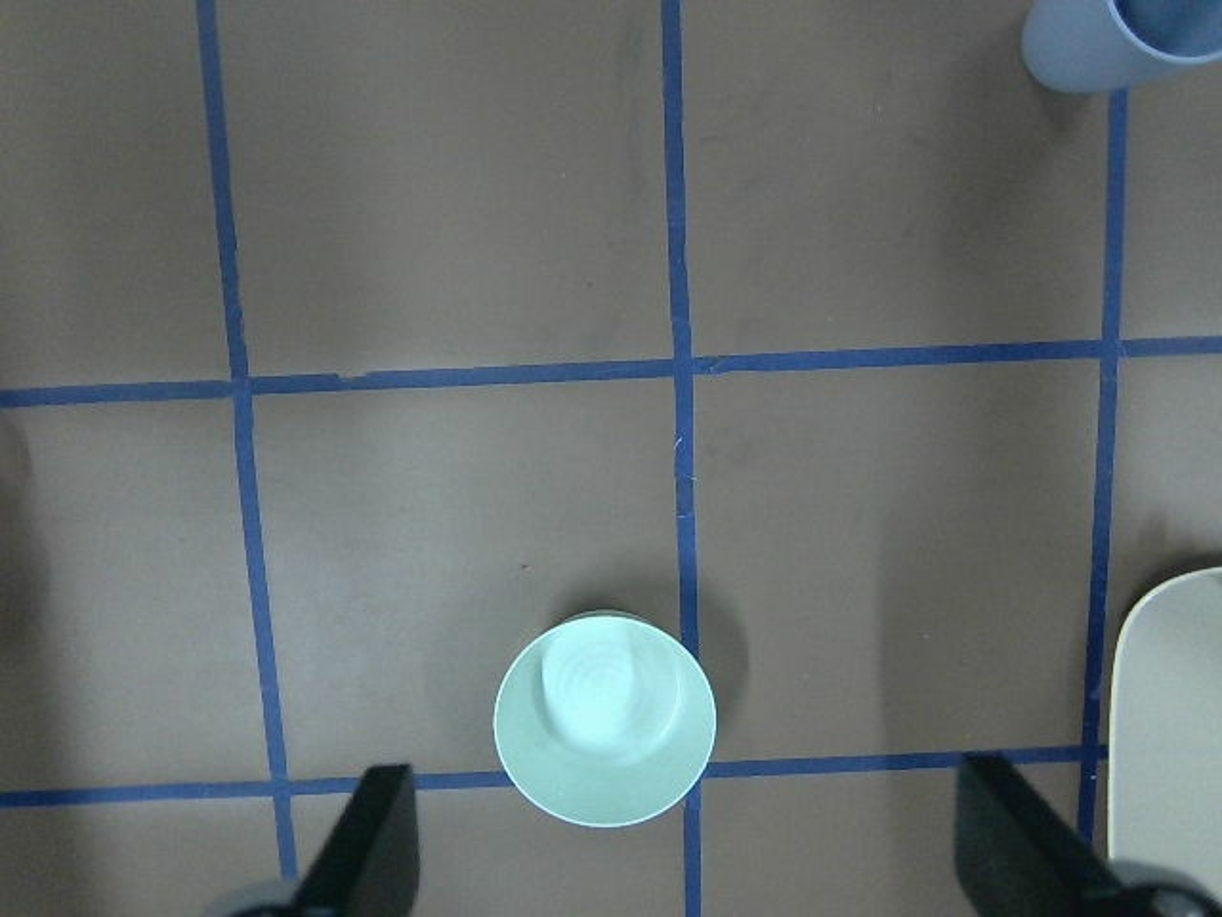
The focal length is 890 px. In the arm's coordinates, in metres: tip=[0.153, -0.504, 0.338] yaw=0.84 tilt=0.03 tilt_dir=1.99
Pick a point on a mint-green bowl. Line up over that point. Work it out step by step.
Mint-green bowl: at (602, 719)
Spot straight below the gripper: (634, 516)
Error right in the image ≈ -0.022 m
Error up in the image ≈ -0.121 m
Image right, in the arm's axes = (cos(yaw), sin(yaw)) = (cos(0.84), sin(0.84)) = (0.667, 0.745)
Image up, in the arm's axes = (-sin(yaw), cos(yaw)) = (-0.745, 0.667)
Move = error right * image right + error up * image up = -0.022 * (0.667, 0.745) + (-0.121) * (-0.745, 0.667) = (0.075, -0.097) m
New position = tip + move = (0.153, -0.504) + (0.075, -0.097) = (0.228, -0.601) m
Length of the move = sqrt(0.075^2 + (-0.097)^2) = 0.123 m
Lined up before the move (within 0.02 m)? 0.123 >= 0.02, so no
